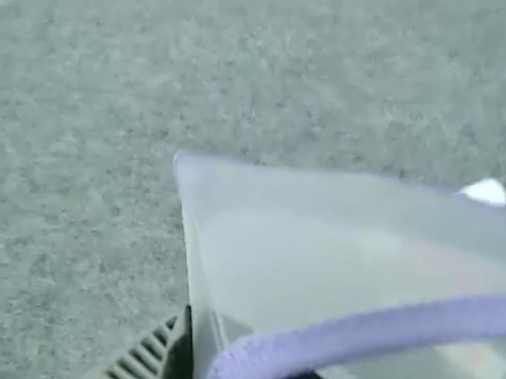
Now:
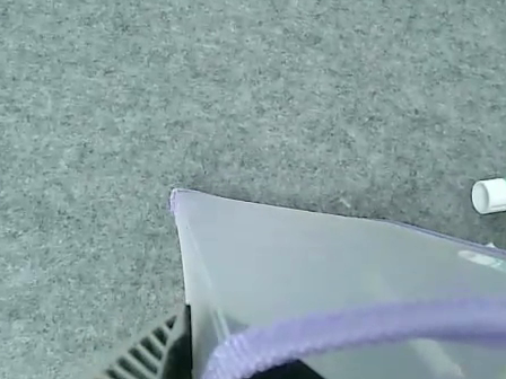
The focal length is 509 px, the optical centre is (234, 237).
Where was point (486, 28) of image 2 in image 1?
[326, 96]
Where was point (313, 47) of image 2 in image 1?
[162, 142]
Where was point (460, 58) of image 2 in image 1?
[310, 124]
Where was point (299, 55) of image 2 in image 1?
[149, 151]
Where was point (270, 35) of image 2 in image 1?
[115, 139]
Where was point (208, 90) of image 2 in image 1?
[52, 202]
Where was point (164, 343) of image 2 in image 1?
on the gripper
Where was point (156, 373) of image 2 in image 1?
on the gripper
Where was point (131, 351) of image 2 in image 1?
on the gripper
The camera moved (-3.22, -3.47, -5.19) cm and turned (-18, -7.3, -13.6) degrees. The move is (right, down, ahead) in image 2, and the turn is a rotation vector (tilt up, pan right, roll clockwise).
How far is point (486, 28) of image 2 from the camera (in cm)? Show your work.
Match in image 1: (326, 96)
Lens distortion: small
With the camera's turn undone = (326, 96) rotated by (18, 7.3, 13.6) degrees = (473, -67)
Shift in y = -67 - 28 = -95 px
Pixels from centre = -67 - 237 = -304 px
Depth = (focal length * move down - pixels from centre * move ahead) / shift = (509 * (-3.47) - (-304) * (-5.19)) / (-95) = (-1766.23 - 1577.76) / (-95) = -3343.99 / (-95) = 35.2 cm
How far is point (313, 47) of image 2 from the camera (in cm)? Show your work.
Match in image 1: (162, 142)
Lens distortion: small
With the camera's turn undone = (162, 142) rotated by (18, 7.3, 13.6) degrees = (270, -46)
Shift in y = -46 - 47 = -93 px
Pixels from centre = -46 - 237 = -283 px
Depth = (focal length * move down - pixels from centre * move ahead) / shift = (509 * (-3.47) - (-283) * (-5.19)) / (-93) = (-1766.23 - 1468.77) / (-93) = -3235 / (-93) = 34.8 cm
